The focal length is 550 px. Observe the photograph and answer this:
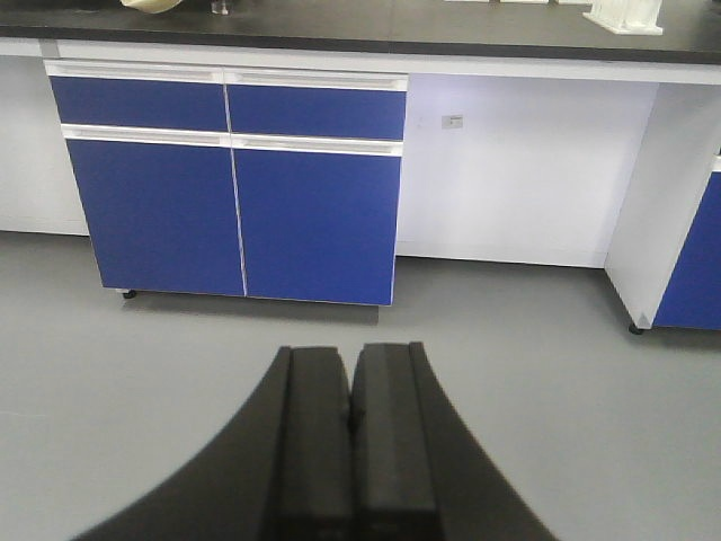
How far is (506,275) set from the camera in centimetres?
172.0

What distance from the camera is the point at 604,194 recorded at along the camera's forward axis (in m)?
1.604

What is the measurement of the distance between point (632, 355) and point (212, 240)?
110.4 cm

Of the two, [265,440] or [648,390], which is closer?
[265,440]

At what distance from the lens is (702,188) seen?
1.213 meters

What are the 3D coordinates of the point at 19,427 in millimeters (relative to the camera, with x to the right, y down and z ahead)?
(-696, 381, 1179)

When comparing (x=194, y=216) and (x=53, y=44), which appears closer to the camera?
(x=53, y=44)

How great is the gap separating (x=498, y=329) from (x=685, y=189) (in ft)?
1.821

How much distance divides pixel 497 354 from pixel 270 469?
1.417m

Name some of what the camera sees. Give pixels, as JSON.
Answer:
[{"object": "rack", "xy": [622, 17]}]

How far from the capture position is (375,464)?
81 mm

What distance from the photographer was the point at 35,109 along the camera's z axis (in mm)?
1597

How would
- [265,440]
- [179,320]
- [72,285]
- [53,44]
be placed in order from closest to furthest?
1. [265,440]
2. [53,44]
3. [179,320]
4. [72,285]

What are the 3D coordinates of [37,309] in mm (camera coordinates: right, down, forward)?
(-851, 170, 1526)

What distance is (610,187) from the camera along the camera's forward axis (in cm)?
159.2

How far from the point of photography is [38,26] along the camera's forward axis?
1.151 m

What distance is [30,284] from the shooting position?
5.314 feet

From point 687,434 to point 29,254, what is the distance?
6.106 ft
